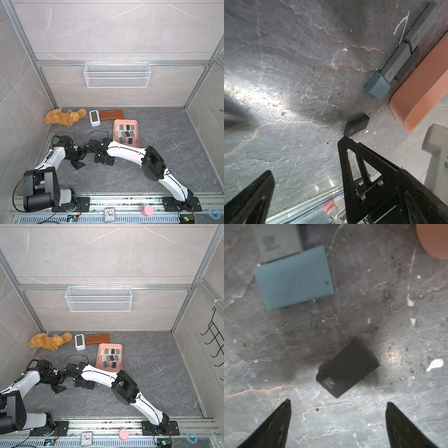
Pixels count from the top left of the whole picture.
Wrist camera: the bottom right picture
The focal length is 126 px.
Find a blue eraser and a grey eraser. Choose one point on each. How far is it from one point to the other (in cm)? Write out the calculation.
Blue eraser: pixel (293, 278), depth ≈ 7.8 cm
Grey eraser: pixel (277, 239), depth ≈ 7.2 cm
Gap across the image ≈ 2.0 cm
Depth gap = 7.8 - 7.2 = 0.6 cm
Total distance = sqrt(gap across the image^2 + depth gap^2) = sqrt(2.0^2 + 0.6^2) = 2.1 cm
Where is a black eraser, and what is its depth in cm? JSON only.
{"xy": [347, 371], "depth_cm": 9.7}
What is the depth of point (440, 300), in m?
0.09
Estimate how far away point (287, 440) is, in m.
0.14
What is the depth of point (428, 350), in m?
0.10
